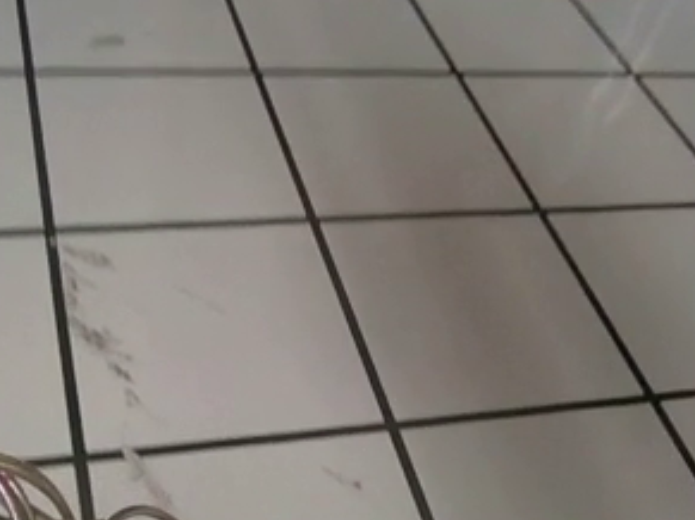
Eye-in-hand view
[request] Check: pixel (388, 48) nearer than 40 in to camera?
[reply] Yes
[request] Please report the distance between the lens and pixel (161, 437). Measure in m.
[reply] 0.283 m
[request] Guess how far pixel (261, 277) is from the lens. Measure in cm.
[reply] 34.3 cm
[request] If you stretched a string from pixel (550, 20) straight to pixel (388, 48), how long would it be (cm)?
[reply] 10.9 cm
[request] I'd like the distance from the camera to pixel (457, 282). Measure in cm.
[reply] 36.4 cm
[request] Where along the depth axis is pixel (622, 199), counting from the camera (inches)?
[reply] 16.8 in
